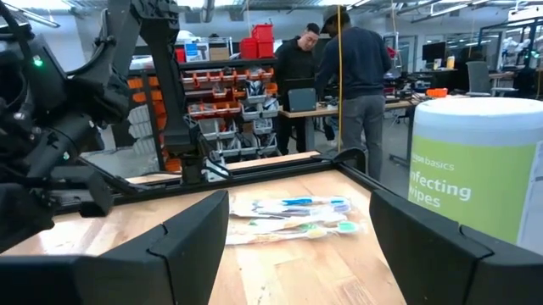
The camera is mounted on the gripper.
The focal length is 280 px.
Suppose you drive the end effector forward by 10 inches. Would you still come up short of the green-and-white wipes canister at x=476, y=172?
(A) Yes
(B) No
(B) No
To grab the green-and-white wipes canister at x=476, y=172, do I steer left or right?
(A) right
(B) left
(A) right
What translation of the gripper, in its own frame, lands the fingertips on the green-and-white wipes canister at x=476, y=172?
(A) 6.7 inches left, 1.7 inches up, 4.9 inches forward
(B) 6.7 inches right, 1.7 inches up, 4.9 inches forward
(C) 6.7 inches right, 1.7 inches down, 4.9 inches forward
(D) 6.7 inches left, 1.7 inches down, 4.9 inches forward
(C) 6.7 inches right, 1.7 inches down, 4.9 inches forward
